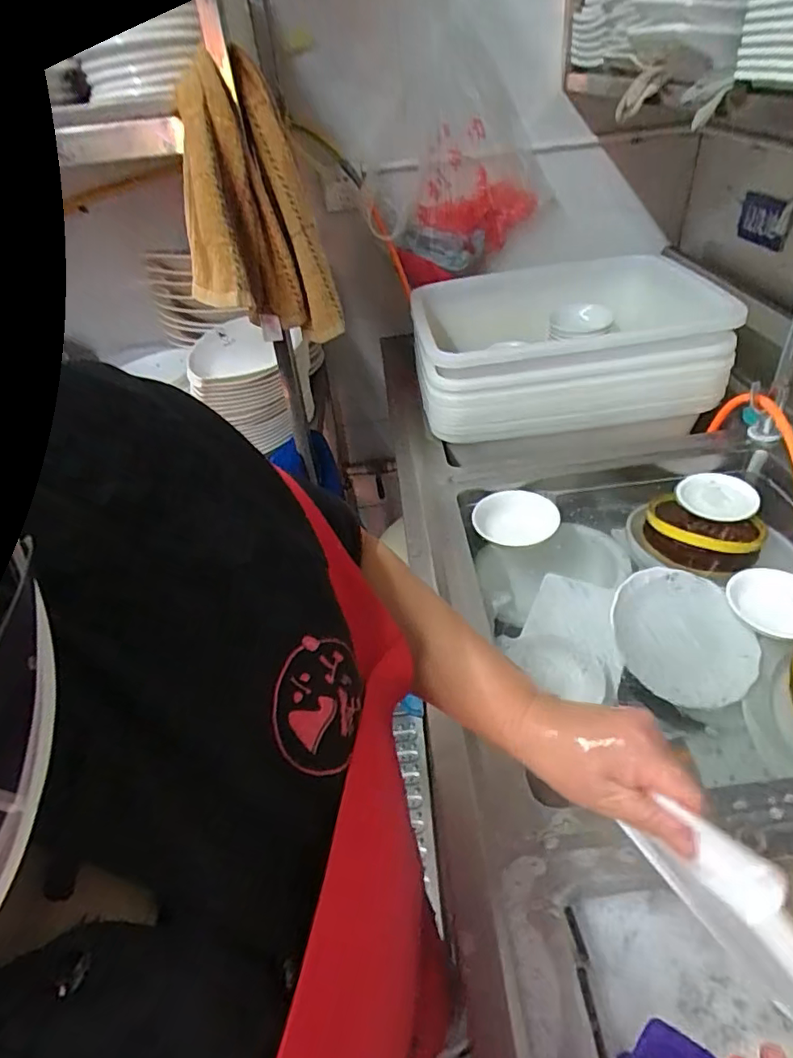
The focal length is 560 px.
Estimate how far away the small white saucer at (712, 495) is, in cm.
88.2
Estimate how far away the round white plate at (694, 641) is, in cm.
70.3
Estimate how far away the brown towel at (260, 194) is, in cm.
75.3
